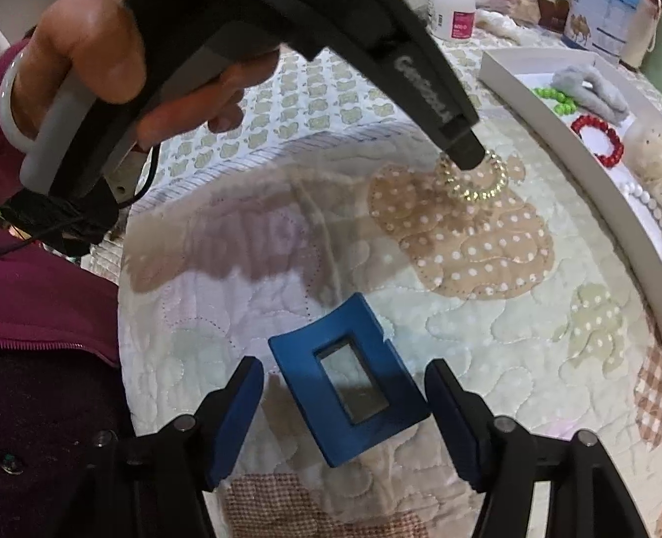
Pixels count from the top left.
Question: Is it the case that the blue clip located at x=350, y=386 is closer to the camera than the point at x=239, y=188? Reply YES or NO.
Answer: YES

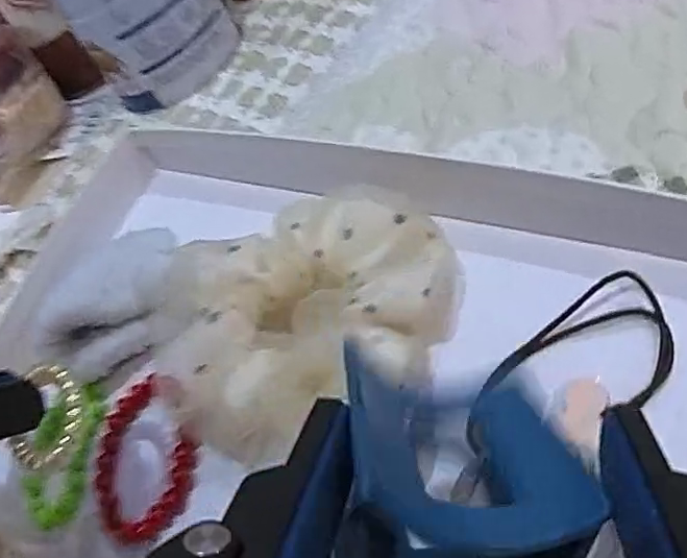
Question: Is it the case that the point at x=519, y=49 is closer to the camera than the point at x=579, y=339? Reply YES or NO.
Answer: NO

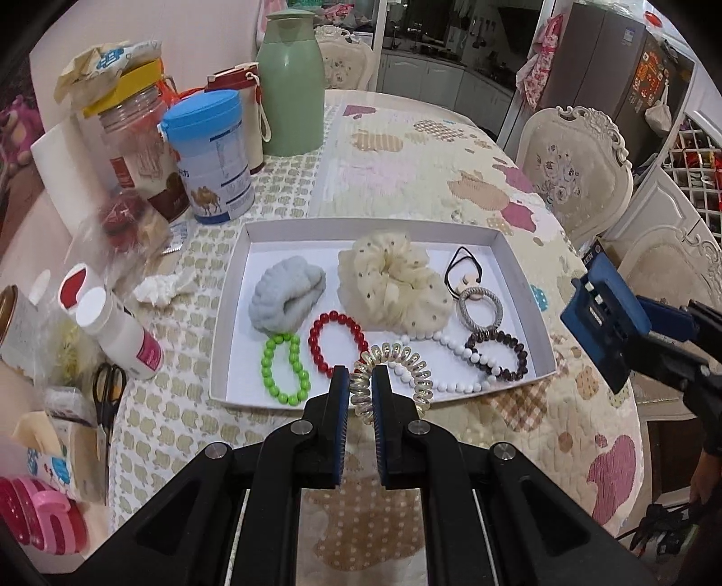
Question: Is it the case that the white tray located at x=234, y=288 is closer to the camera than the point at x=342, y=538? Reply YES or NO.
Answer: NO

